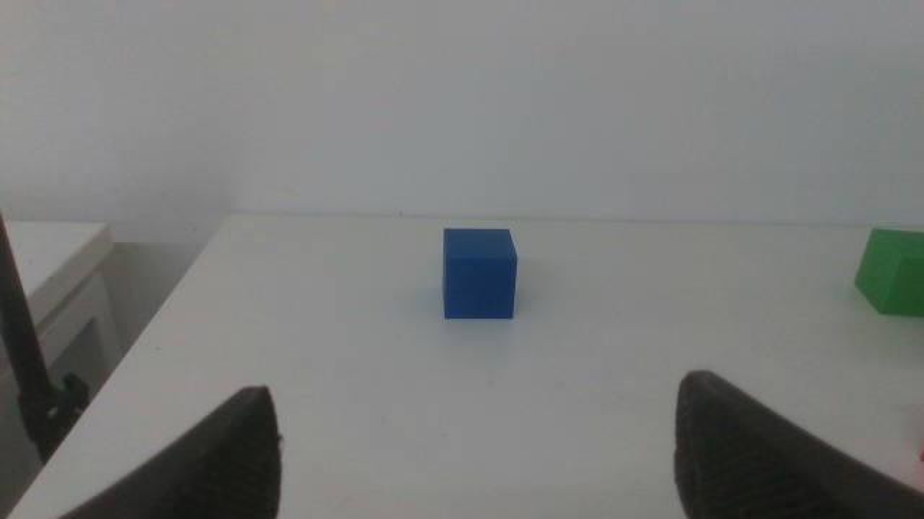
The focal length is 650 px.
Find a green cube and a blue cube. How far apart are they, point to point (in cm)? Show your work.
Green cube: pixel (892, 270), depth ≈ 49.4 cm
Blue cube: pixel (480, 271), depth ≈ 46.9 cm
Difference in the image plane ≈ 31.1 cm
Depth difference = 49.4 − 46.9 = 2.5 cm
Distance = √(difference in the image plane² + depth difference²) = √(31.1² + 2.5²) = 31.2 cm
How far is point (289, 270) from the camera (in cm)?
55.4
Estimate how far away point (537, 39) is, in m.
0.58
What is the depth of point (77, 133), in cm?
61.0
